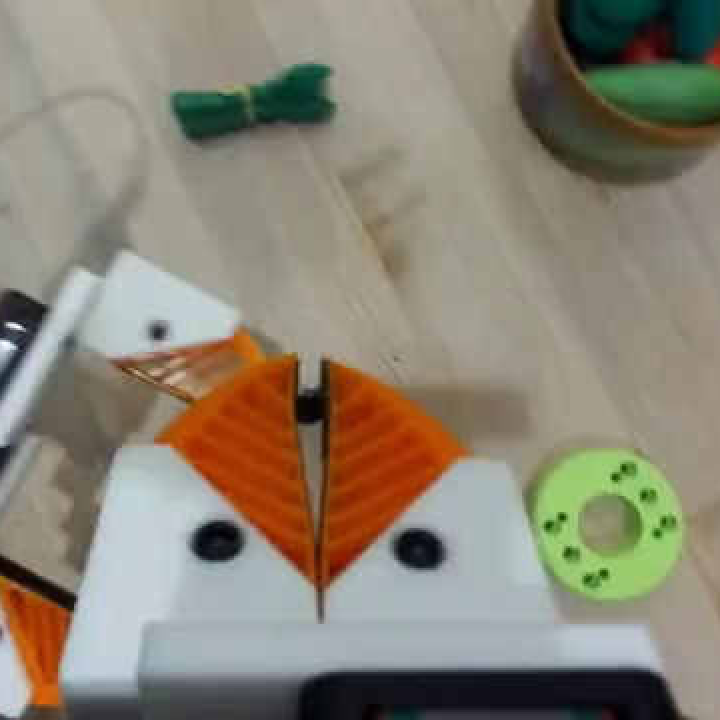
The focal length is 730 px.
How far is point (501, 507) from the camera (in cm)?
13.7
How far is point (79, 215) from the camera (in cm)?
46.4
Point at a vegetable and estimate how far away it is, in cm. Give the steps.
Location: (251, 97)
Endpoints: (174, 114), (326, 91)
Size in pixels = √((326 - 174)² + (114 - 91)²) = 154 px
Physical size ≈ 9.4 cm
Depth = focal length × physical size / size in pixels = 730 × 9.4 / 154 = 44.6 cm
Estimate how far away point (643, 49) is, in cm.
40.7
